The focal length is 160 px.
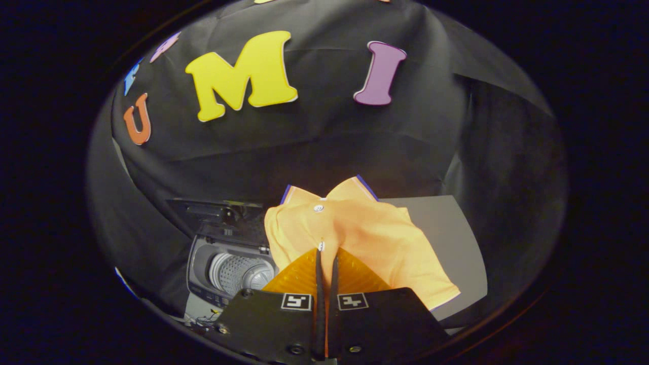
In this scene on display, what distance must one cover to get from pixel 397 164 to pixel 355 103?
338 millimetres

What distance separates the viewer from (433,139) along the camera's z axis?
522 millimetres

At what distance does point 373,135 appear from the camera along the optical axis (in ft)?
1.817

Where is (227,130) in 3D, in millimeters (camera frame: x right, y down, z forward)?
(-362, -219, 467)

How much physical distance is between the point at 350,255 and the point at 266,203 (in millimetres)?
729

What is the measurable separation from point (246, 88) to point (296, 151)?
322mm

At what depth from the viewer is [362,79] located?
386 millimetres

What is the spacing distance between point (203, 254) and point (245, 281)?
193 millimetres

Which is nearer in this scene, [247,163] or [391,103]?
[391,103]

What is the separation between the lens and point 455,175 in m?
0.518

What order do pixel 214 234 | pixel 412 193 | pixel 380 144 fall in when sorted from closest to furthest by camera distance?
1. pixel 214 234
2. pixel 380 144
3. pixel 412 193

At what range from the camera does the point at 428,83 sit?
36.6 cm

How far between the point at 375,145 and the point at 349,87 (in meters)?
0.266

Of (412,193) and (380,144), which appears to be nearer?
(380,144)

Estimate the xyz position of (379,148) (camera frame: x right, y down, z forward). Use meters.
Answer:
(0.191, -0.156, 0.595)

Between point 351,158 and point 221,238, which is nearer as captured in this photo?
point 221,238

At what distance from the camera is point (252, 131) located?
0.491m

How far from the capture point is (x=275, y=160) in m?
0.600

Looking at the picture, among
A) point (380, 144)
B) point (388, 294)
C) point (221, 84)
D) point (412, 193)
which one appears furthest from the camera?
point (412, 193)

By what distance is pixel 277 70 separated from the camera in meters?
0.336

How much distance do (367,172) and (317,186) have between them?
23.1 cm

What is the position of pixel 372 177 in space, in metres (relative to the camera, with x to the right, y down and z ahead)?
(0.187, -0.033, 0.693)

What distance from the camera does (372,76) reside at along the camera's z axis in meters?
0.374
